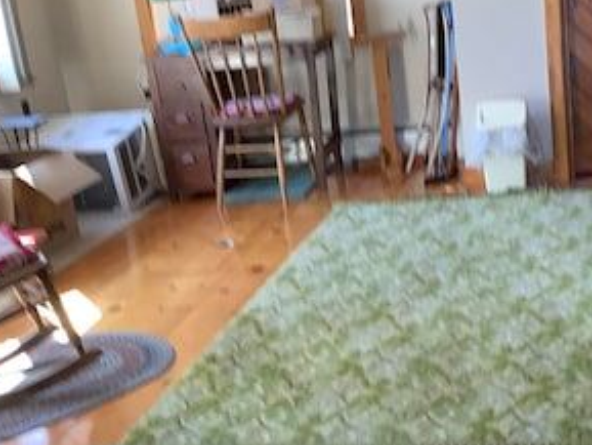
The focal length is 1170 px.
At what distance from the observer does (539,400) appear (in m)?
2.82

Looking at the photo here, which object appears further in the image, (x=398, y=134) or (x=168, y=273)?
(x=398, y=134)

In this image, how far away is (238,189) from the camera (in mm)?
5644

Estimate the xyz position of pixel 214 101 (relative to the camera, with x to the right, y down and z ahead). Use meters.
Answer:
(-0.37, -0.54, 5.38)

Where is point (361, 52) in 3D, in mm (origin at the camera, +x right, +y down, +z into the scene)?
(329, -841, 5901)

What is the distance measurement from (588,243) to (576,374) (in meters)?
1.20

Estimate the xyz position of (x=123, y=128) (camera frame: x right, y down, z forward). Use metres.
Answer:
(-0.80, -0.43, 5.55)

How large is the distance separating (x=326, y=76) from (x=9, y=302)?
89.1 inches

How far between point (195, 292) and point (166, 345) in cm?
54

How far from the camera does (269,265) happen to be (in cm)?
430

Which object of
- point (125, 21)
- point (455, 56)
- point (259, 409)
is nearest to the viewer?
point (259, 409)

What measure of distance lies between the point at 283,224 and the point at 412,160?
103 centimetres

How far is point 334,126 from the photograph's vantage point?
5.81 metres

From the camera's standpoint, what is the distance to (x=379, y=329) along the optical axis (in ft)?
11.3

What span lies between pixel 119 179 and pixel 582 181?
2.08m

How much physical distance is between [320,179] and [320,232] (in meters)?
0.88

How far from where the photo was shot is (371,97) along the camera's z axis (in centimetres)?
596

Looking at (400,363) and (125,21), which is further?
(125,21)

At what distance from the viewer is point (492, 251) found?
4.11 meters

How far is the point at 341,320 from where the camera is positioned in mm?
3554

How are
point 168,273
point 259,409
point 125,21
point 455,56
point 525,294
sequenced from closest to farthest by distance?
point 259,409
point 525,294
point 168,273
point 455,56
point 125,21

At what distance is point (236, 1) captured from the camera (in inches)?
225

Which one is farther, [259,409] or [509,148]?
[509,148]
